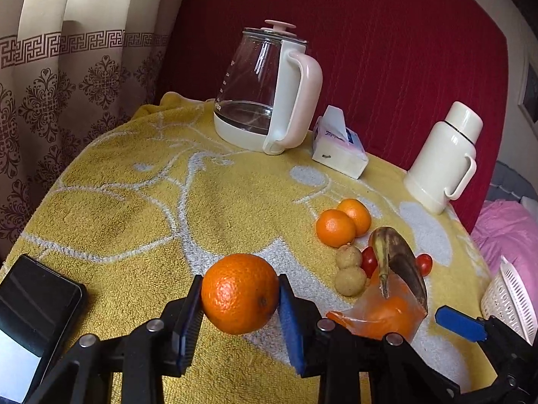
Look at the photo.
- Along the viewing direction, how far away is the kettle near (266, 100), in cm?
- It's roughly 30.3 cm from the lens.
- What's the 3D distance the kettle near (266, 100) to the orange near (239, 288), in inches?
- Roughly 11.5 in in a straight line.
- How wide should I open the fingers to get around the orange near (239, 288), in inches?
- It's about 1.4 in across.
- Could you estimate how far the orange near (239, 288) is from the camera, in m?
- Close to 0.096 m.
